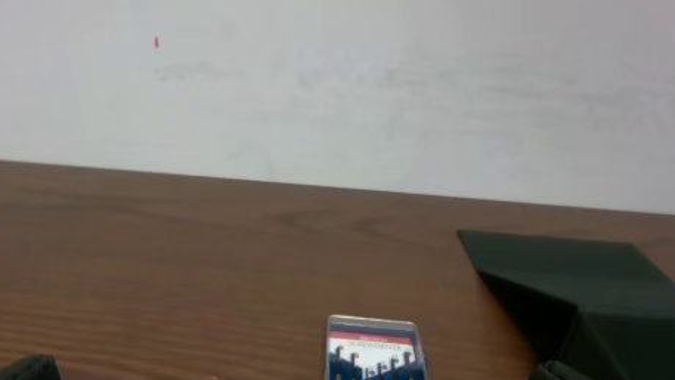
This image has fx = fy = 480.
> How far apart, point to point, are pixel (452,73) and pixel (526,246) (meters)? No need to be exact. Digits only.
0.21
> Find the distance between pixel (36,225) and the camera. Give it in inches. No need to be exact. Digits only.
19
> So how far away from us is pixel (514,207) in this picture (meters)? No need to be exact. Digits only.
0.62
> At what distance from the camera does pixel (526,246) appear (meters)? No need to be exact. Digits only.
0.54
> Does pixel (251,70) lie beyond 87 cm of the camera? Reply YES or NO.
NO
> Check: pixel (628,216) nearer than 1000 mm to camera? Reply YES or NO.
YES
